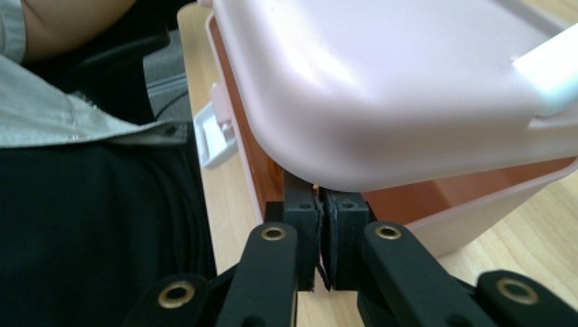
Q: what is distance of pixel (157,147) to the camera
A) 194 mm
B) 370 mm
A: B
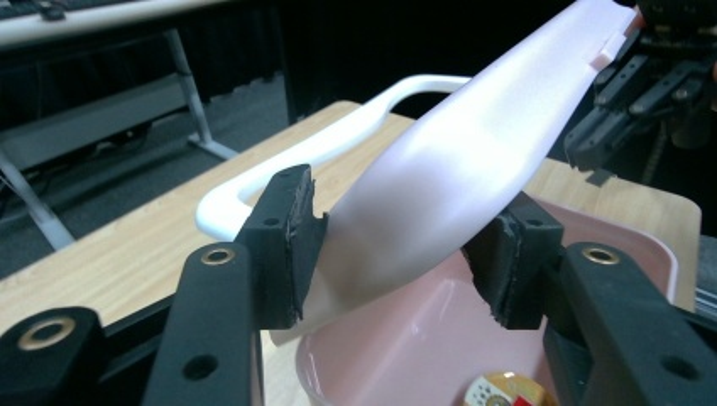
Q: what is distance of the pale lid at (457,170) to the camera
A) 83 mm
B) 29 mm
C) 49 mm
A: A
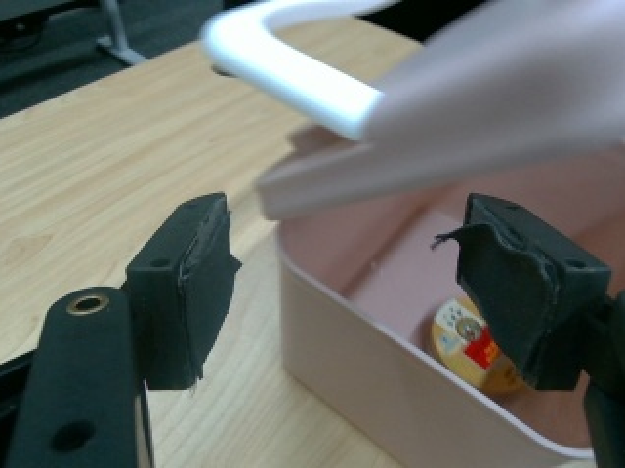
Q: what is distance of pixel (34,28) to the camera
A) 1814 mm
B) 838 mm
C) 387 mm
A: A
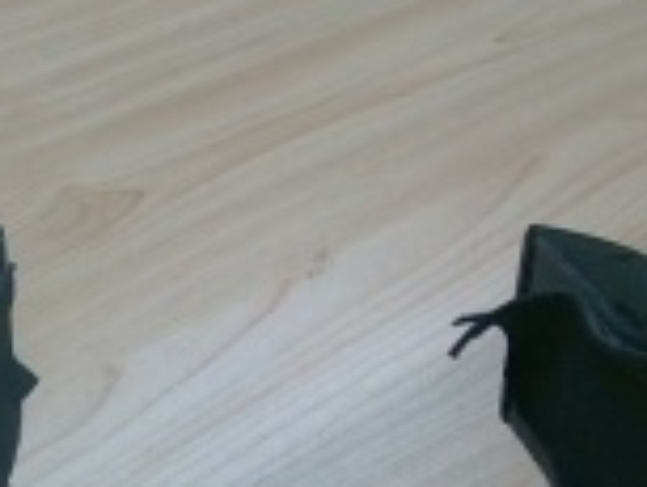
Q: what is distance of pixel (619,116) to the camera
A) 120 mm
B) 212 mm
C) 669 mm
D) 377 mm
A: D
